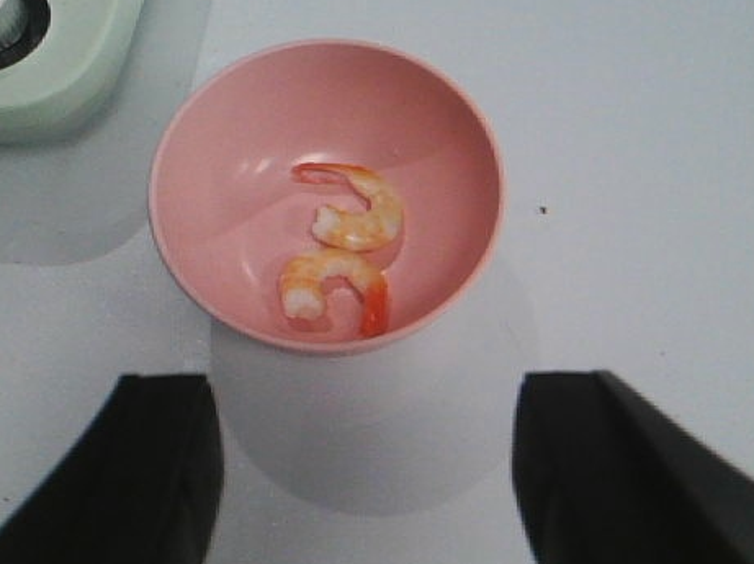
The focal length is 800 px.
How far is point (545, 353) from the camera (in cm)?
33.6
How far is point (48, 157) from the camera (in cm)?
37.8
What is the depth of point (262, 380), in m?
0.334
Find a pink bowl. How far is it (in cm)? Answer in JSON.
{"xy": [323, 100], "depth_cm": 35.0}
